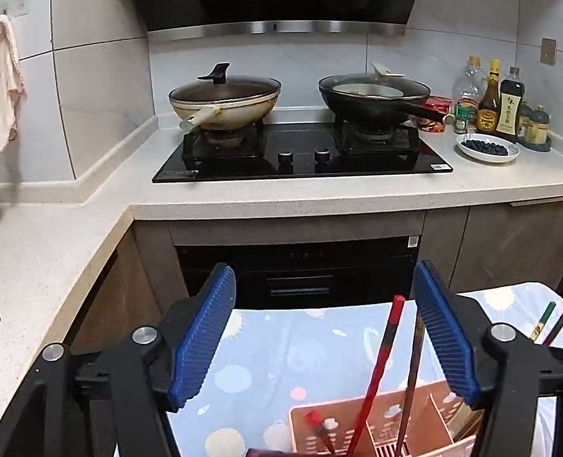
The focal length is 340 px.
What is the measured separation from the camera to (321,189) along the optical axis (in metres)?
0.743

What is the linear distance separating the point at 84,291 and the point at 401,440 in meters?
0.526

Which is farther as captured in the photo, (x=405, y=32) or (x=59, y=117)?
(x=405, y=32)

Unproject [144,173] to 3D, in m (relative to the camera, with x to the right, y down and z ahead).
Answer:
(-0.372, -0.136, 0.859)

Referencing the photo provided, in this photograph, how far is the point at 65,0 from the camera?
52.8 cm

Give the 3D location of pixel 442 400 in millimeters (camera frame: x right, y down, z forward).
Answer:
(147, 174, 276)

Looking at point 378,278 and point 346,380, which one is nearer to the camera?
point 346,380

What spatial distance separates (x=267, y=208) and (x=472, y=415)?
0.556 m

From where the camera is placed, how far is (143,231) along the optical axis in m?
0.764

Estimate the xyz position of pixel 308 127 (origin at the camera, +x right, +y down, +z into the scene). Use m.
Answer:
(0.090, -0.338, 1.114)

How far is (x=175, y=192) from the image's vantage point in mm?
762

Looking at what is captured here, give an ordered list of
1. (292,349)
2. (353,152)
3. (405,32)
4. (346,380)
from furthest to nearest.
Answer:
(405,32) > (353,152) > (292,349) > (346,380)

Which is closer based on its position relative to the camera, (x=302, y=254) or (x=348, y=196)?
(x=348, y=196)

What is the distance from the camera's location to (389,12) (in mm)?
902

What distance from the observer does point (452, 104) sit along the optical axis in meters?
1.107

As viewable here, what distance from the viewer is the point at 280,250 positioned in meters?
0.799

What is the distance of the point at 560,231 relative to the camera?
0.798 metres

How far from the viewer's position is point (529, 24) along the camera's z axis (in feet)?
2.895

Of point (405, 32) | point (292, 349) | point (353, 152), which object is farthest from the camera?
point (405, 32)

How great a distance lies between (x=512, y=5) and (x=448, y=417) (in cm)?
145.0

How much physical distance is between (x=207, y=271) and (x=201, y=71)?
28.26 inches

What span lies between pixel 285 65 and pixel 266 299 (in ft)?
2.566

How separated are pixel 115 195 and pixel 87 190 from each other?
78 mm
